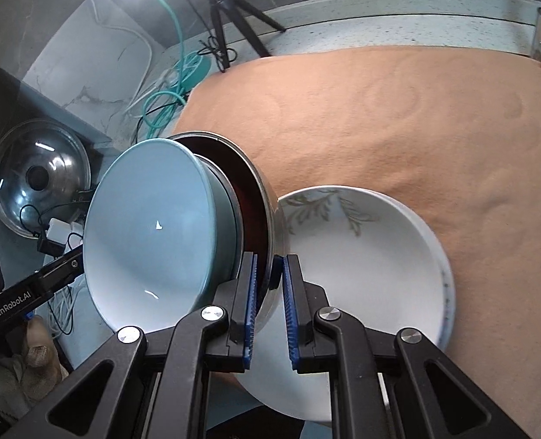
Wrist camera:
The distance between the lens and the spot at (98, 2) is 14.7in.
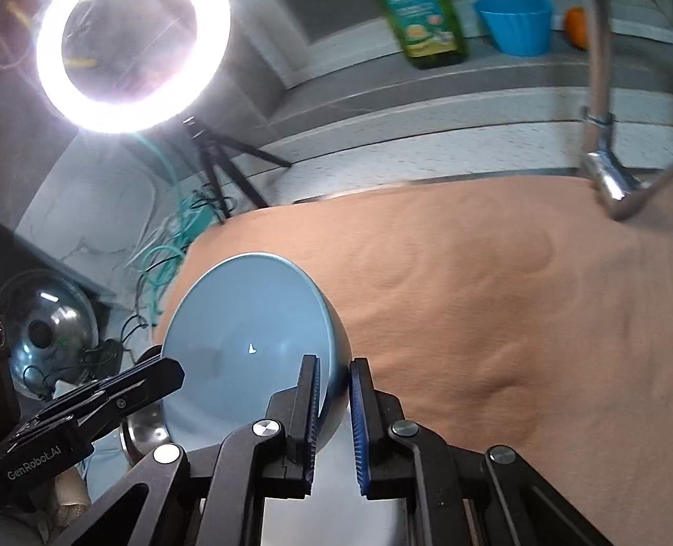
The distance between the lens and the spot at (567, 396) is 6.8in.
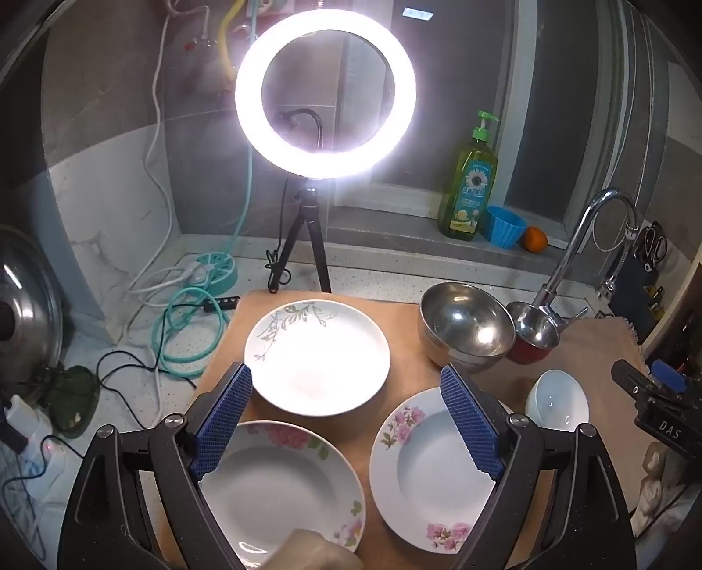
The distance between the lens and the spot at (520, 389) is 12.6in.
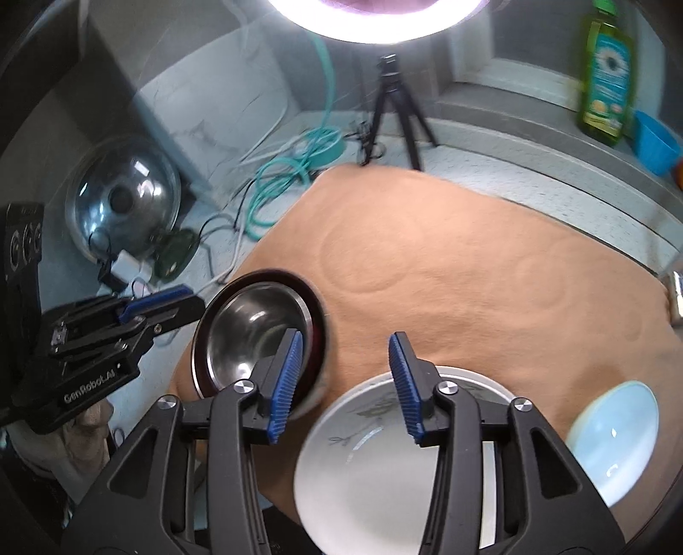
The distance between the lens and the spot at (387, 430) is 7.1in.
